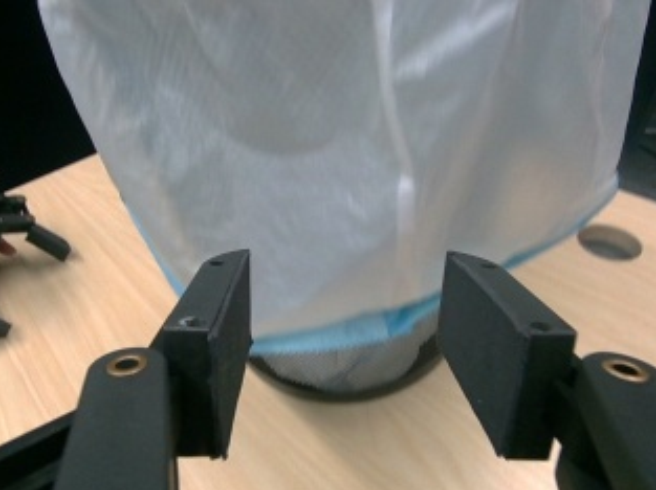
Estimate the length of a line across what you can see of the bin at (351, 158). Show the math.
Actual size ≈ 20.5 cm
Opposite edges: (122, 195), (613, 195)
Size in the image = 613 - 122 = 491 px
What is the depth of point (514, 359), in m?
0.073
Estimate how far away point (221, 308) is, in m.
0.078
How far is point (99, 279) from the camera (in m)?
0.420
